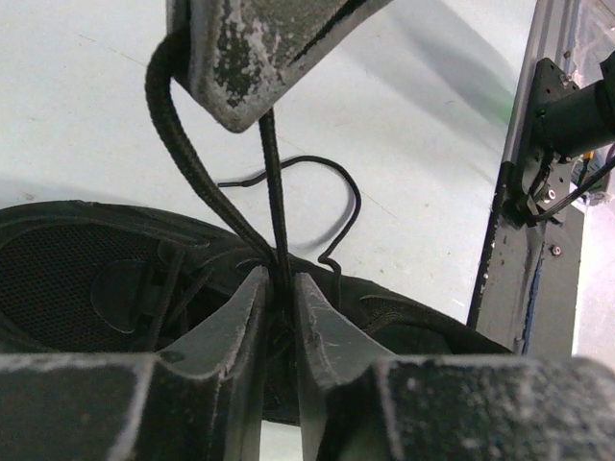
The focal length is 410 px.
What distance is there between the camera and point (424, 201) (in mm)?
361

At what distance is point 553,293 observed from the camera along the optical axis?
0.408 m

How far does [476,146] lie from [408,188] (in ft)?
0.352

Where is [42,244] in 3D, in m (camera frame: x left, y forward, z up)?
(0.109, 0.163, -0.006)

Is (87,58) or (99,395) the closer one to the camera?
(99,395)

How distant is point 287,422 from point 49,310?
11.3cm

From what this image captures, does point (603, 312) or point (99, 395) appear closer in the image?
point (99, 395)

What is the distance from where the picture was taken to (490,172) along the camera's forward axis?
1.357ft

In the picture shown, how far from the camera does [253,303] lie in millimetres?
108

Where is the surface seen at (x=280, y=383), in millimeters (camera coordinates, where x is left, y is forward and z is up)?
(12, 173, -64)

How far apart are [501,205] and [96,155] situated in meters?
0.352

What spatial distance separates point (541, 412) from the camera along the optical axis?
32 millimetres

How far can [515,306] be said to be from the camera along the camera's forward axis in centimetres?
38.0

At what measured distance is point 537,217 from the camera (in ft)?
1.337

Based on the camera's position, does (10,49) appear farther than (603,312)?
No

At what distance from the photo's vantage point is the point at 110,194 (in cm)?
23.9

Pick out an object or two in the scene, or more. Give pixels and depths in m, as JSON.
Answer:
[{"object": "light sneaker", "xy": [37, 279], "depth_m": 0.157}]

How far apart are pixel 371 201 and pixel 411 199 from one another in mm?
43
